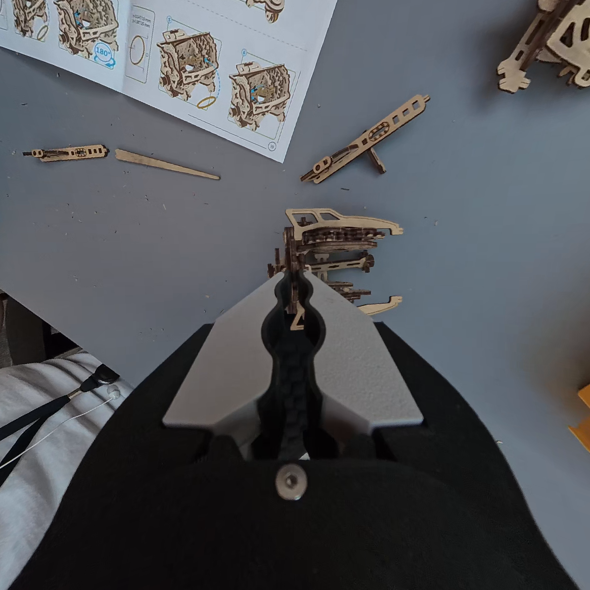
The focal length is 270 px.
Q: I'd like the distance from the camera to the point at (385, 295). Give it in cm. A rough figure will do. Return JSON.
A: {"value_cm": 22}
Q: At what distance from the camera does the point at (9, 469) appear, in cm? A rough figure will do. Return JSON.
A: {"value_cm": 28}
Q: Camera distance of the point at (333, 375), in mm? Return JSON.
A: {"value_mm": 76}
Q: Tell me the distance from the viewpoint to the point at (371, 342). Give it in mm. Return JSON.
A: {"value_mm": 87}
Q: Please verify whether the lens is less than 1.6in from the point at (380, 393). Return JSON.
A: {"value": false}
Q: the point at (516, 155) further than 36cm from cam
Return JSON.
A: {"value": false}
